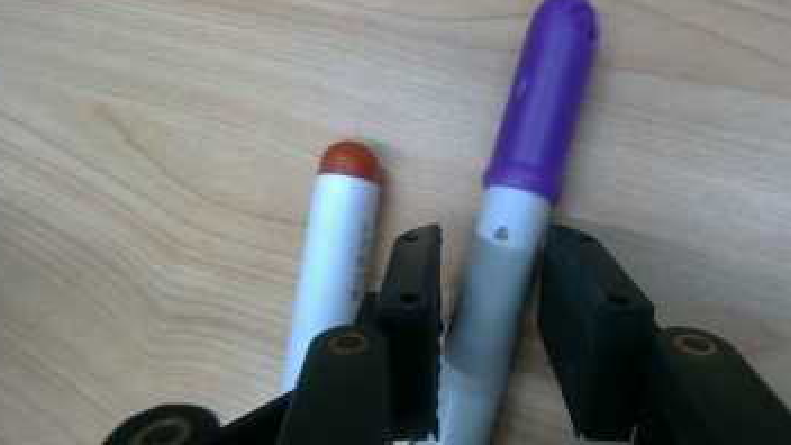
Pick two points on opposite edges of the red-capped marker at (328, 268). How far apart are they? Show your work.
True span ≈ 1.5 cm
Endpoints: (299, 263), (364, 274)
Apparent span = √((364 - 299)² + (274 - 263)²) = 66 px
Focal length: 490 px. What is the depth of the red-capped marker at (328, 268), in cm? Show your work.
Distance from the camera = focal length × true span / apparent span = 490 × 1.5 / 66 = 11.1 cm
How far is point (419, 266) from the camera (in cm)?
8.2
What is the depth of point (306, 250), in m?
0.113
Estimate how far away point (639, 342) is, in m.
0.070
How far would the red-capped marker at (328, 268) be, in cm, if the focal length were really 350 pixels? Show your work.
Distance from the camera = focal length × true span / apparent span = 350 × 1.5 / 66 = 8.0 cm
